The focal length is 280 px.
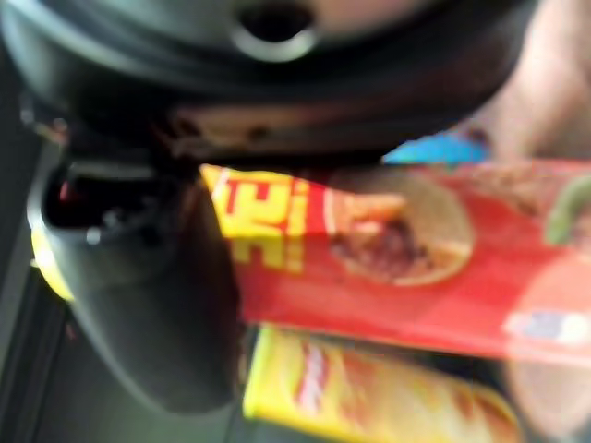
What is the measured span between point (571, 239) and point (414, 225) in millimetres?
41

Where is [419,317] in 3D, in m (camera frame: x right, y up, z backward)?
(0.037, -0.026, -0.083)

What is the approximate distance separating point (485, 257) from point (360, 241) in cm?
3.4

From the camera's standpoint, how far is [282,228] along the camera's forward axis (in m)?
0.083

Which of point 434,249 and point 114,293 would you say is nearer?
point 114,293

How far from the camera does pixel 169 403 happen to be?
8.2cm

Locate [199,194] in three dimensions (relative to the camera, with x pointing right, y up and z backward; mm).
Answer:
(-21, 8, -63)

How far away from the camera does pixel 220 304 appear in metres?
0.075

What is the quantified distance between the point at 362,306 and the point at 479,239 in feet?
0.125

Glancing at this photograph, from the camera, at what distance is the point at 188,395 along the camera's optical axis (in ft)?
0.268

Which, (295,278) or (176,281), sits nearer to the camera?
(176,281)

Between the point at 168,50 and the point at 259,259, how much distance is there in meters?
0.057

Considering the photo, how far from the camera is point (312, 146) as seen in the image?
6.2cm

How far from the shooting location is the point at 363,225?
81mm

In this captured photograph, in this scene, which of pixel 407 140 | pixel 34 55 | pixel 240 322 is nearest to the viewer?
pixel 34 55

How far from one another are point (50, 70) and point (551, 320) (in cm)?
12.9

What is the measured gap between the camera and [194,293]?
6.5 cm

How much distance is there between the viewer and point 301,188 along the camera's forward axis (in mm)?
81

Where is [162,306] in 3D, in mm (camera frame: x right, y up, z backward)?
(-28, -17, -61)

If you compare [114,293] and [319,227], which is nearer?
[114,293]

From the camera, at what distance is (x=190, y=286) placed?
0.208 feet

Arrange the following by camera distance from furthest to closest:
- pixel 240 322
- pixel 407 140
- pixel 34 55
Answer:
pixel 240 322, pixel 407 140, pixel 34 55

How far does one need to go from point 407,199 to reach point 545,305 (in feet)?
0.163
